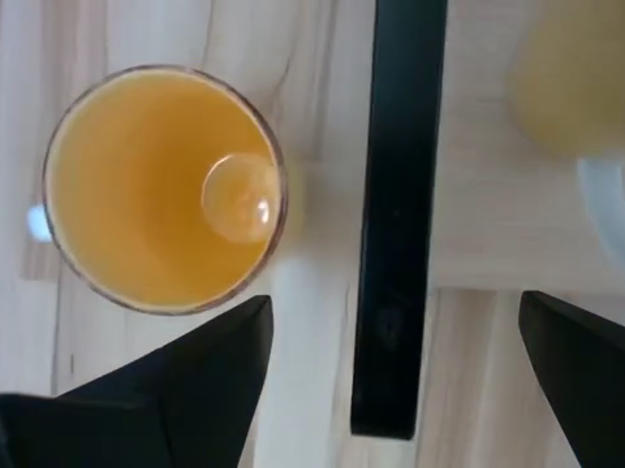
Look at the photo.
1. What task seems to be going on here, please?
Possibly handling objects on a table
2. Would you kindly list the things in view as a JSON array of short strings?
["orange-yellow cup with a brown rim", "long black bar", "dark gripper jaws", "blurry yellow object", "pale curved object", "light wood-grain surface"]
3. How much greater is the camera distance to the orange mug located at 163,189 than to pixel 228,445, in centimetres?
11.7cm
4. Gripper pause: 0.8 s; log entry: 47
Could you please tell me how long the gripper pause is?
0.8 s
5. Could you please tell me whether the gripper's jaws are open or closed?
The gripper's jaws are open.
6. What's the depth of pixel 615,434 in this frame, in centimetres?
6.7cm
